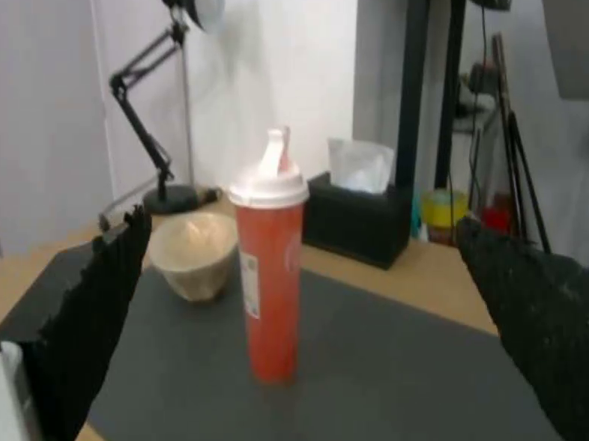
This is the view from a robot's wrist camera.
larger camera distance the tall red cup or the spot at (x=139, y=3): The spot at (x=139, y=3)
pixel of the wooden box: Not found
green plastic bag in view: False
